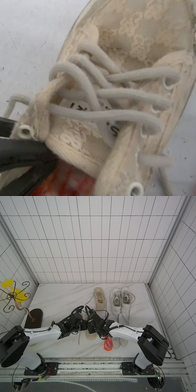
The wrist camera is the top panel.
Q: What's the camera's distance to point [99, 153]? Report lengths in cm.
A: 9.4 cm or so.
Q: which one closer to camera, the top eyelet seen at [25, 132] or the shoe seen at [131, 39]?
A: That's the top eyelet.
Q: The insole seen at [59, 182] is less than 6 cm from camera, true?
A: no
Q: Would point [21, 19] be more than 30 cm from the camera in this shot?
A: no
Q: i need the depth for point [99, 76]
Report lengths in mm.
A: I'd say 102 mm.
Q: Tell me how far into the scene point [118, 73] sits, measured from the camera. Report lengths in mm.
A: I'd estimate 110 mm.
